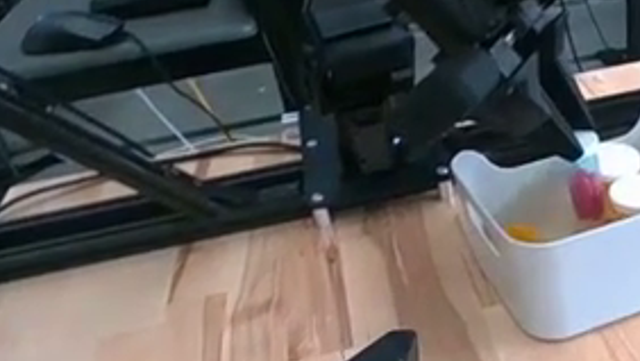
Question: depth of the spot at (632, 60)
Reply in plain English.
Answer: I'd estimate 2688mm.

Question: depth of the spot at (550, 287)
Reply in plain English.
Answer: I'd estimate 411mm.

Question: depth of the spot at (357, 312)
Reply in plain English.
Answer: I'd estimate 511mm.

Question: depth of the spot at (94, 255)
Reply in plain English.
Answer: I'd estimate 653mm.

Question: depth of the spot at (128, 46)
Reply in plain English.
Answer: I'd estimate 965mm.

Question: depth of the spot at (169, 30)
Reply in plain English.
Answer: I'd estimate 996mm.

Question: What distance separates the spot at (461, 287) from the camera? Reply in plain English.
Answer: Close to 507mm.

